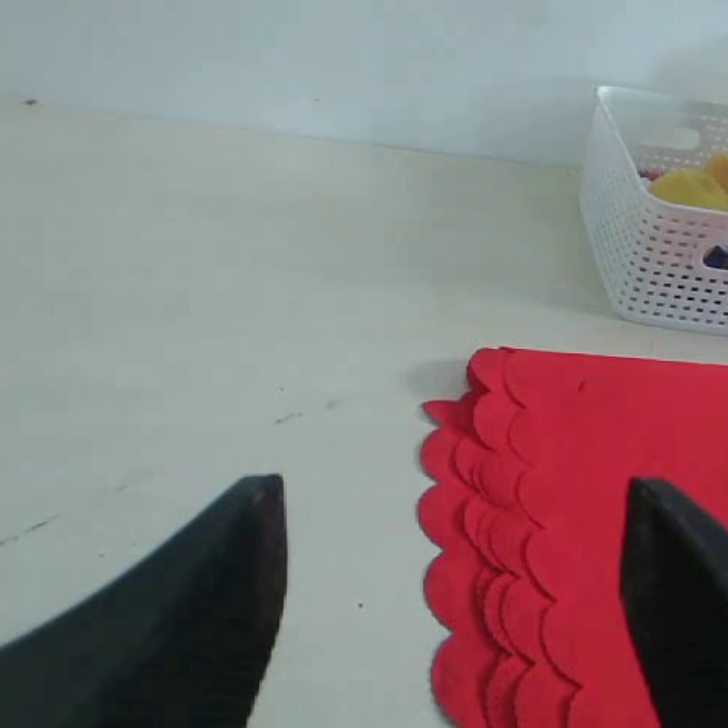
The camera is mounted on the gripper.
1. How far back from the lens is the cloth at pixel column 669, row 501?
That's 106 millimeters.
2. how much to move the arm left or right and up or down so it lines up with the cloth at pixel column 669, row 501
The move is 29 millimeters right and 12 millimeters up.
